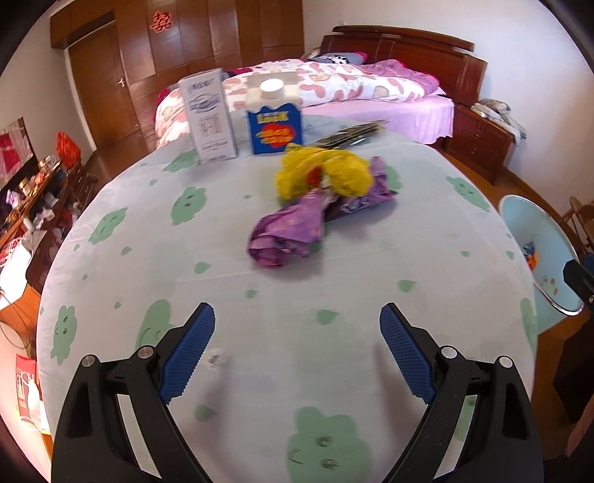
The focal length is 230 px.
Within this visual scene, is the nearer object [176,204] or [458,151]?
[176,204]

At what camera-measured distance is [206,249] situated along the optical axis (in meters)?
0.189

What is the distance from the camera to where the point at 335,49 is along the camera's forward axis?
198.4 cm

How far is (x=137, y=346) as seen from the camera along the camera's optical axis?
5.04 inches

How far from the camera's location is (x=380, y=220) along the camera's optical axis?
199 millimetres

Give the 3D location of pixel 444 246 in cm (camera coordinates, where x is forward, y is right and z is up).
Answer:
(17.0, 12.8, -0.1)

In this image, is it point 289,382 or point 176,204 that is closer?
point 289,382

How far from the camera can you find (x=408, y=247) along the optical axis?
175 mm

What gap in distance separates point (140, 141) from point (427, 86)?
324.1 cm

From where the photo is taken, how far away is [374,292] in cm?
15.2

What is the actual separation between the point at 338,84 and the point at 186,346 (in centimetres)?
118.1

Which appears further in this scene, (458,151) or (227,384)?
(458,151)

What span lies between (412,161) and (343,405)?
0.279m

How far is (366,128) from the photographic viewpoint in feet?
0.952

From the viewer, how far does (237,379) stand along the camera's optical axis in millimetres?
118

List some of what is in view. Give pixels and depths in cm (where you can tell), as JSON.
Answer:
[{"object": "dark packet", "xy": [353, 134], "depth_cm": 28.4}, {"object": "yellow wrapper", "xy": [323, 175]}, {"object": "pale green-cloud cloth", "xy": [208, 260], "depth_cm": 18.1}, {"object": "white carton", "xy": [210, 115], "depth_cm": 24.5}, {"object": "crumpled purple wrapper", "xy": [297, 230], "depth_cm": 15.8}, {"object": "blue carton", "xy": [275, 119], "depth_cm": 26.6}]

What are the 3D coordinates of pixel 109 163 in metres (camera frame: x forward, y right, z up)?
(1.979, -2.313, 0.994)

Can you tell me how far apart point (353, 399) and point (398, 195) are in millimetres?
195
